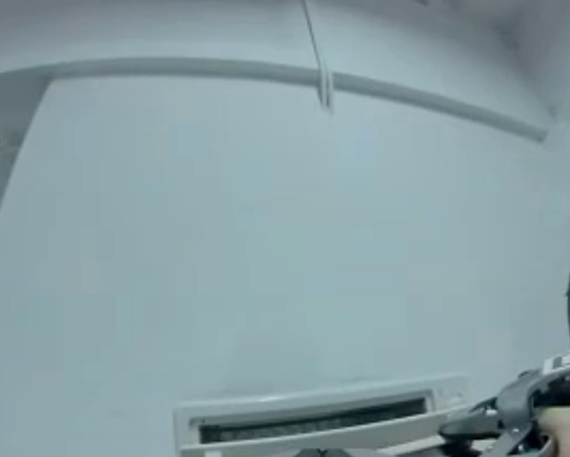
Operator: Estimate the distance between the camera and the surface at (421, 312). I need it in cm. Answer in a sentence.
Robot: The depth of the surface at (421, 312) is 86.3cm.
Operator: Need depth of the surface at (517, 396) from the camera. I need it in cm. Answer in a sentence.
Robot: The photo places the surface at (517, 396) at a depth of 17.9cm.
Operator: Assess if the surface at (287, 161) is at a larger distance from the camera than the surface at (263, 383).
Robot: Yes
Operator: The surface at (131, 24) vs the surface at (325, 9): is the first one farther from the camera?
Robot: No
Operator: the depth at the surface at (165, 240) (cm)? Answer in a sentence.
Robot: The range from the camera to the surface at (165, 240) is 84.3cm.
Operator: distance from the surface at (287, 161) to the surface at (165, 240) (cm)? Answer in a sentence.
Robot: The 3D distance between the surface at (287, 161) and the surface at (165, 240) comes to 44.9cm.
